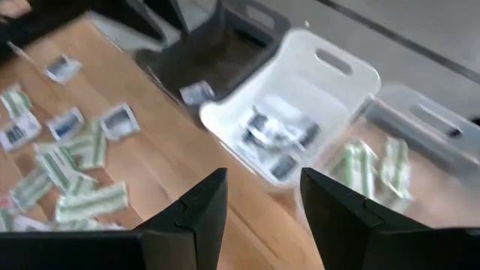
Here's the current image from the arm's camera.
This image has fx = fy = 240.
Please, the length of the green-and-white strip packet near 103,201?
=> 3.5 inches
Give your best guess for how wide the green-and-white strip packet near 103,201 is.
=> 1.3 inches
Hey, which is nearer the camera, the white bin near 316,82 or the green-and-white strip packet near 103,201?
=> the green-and-white strip packet
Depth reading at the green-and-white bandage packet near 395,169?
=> 12.0 inches
